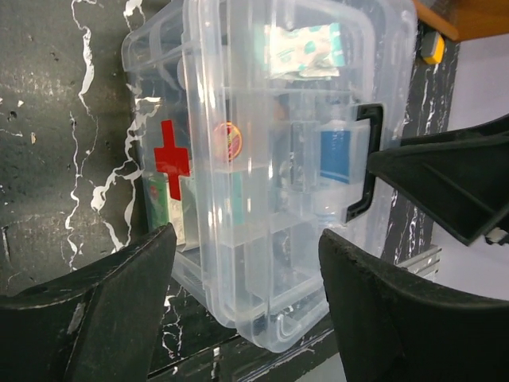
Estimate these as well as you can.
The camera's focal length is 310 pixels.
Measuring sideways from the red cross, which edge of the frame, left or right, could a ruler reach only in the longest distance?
right
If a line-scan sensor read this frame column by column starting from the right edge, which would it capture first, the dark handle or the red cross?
the dark handle
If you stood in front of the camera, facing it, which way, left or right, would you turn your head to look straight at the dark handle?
left
